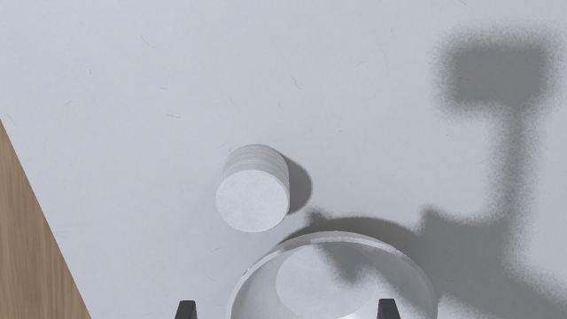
> depth of the bowl at 331,281
Tell me briefly.
11.0 inches.
> Is the surface at 363,227 nearer the camera than the surface at 533,11 is?
No
> Need depth of the surface at 475,130 from the camera. Tell me briefly.
Roughly 9.3 inches.
